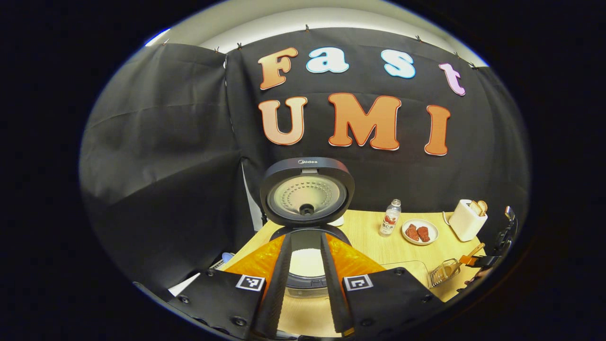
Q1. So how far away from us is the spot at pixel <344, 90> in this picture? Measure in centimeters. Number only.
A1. 62.9

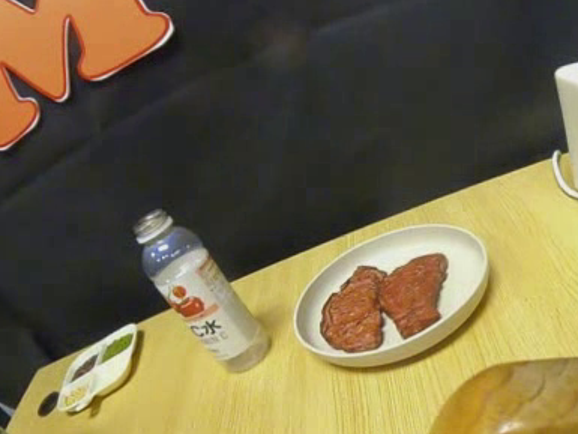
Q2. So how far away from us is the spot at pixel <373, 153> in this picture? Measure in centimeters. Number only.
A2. 64.3

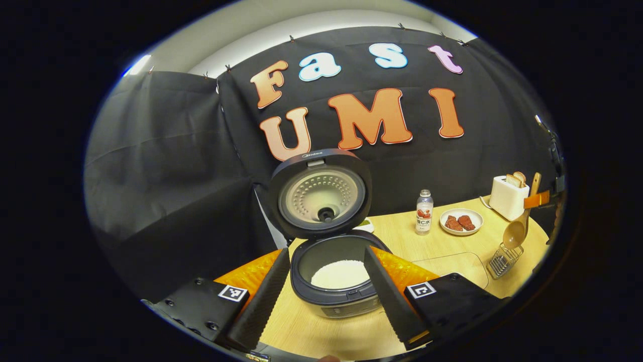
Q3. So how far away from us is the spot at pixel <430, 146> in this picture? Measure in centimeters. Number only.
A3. 57.8

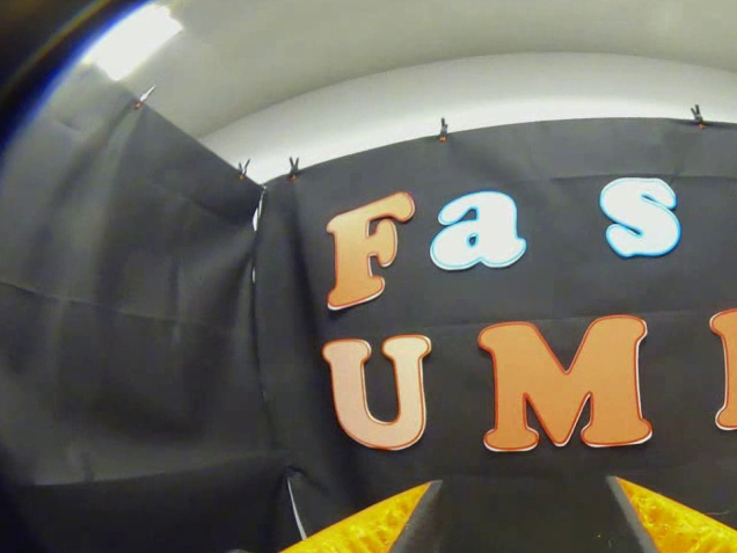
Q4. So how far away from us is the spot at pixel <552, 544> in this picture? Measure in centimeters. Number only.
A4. 52.7

